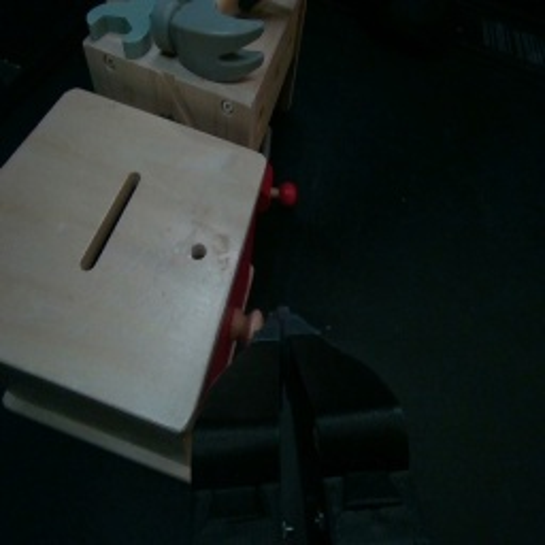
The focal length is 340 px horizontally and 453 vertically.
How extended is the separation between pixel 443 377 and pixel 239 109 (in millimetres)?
218

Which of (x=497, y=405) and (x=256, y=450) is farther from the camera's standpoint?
(x=497, y=405)

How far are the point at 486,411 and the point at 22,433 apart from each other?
1.080 feet

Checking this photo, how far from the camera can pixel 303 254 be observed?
0.30m

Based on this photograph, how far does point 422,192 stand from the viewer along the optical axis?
0.35 m

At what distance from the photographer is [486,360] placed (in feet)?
0.91

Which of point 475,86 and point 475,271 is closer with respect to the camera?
point 475,271

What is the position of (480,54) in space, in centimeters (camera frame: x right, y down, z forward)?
(30.6, -24.6, 49.0)

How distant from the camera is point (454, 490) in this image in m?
0.23

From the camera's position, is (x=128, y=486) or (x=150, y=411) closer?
(x=150, y=411)

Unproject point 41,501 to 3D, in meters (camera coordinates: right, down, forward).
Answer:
(-0.138, 0.101, 0.196)

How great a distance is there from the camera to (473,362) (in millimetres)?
275

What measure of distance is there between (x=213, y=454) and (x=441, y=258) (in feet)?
1.00

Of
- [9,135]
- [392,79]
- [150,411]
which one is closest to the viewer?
[150,411]

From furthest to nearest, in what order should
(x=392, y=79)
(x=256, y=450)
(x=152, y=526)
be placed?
(x=392, y=79) > (x=152, y=526) > (x=256, y=450)

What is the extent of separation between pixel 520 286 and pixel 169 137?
0.33 meters

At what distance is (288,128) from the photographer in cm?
36.8

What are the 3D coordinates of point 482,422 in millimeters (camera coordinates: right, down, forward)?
(160, 85, 254)

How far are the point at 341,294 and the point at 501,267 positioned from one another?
169 millimetres

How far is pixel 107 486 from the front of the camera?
20.4 centimetres

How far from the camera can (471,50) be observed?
1.612 feet

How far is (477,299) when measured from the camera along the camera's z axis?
0.30 metres

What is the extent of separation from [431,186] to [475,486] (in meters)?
0.22
